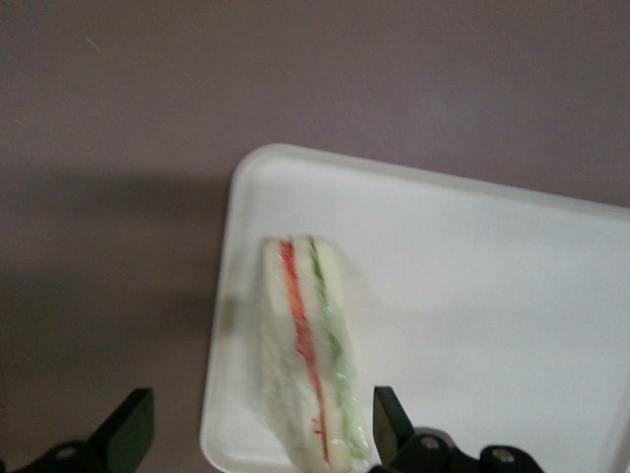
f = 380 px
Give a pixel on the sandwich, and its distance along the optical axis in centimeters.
column 306, row 360, 24.2 centimeters
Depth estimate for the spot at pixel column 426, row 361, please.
The camera is 31.4 centimeters from the spot at pixel column 426, row 361.
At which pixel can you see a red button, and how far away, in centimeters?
I can't answer that: there isn't a red button in the photo.
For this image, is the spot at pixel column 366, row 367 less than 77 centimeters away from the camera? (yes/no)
Yes.
